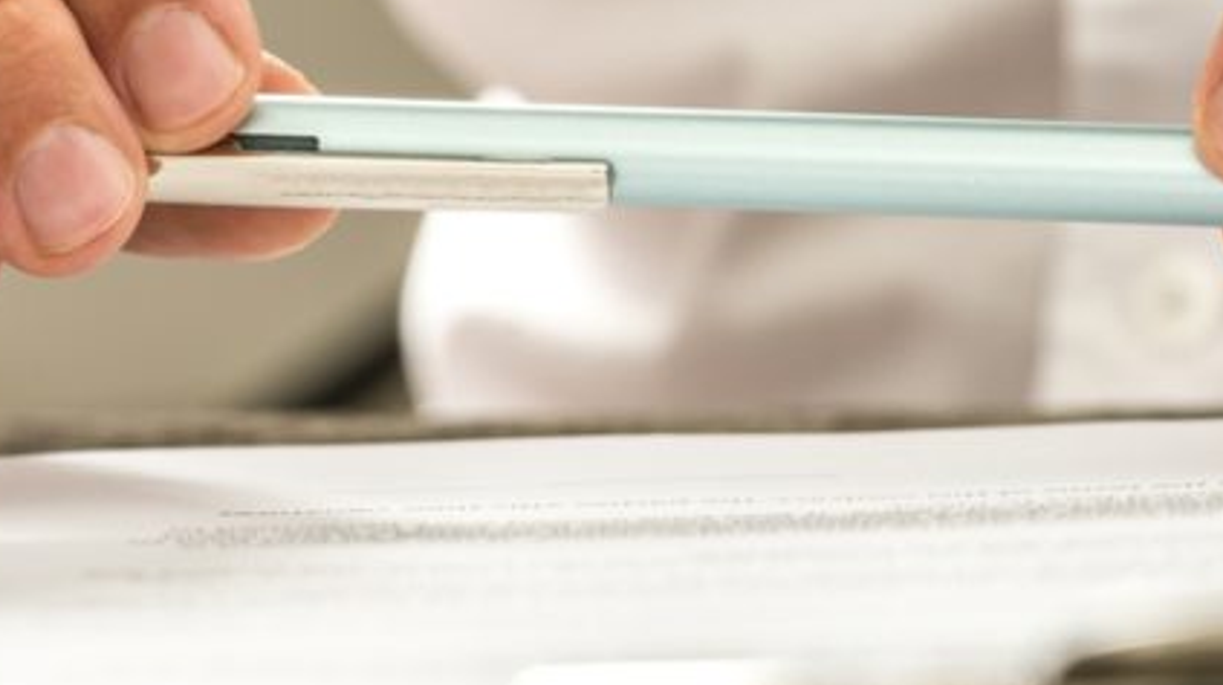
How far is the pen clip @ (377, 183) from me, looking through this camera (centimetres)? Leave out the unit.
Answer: 35.6
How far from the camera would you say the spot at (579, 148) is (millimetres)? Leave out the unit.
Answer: 354
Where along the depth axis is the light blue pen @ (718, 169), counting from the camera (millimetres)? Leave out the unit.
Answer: 357
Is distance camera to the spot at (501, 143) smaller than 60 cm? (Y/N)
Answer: Y.
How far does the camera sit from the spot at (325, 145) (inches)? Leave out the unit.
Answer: 14.1
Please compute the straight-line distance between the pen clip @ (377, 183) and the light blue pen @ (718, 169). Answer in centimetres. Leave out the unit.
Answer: 3.3
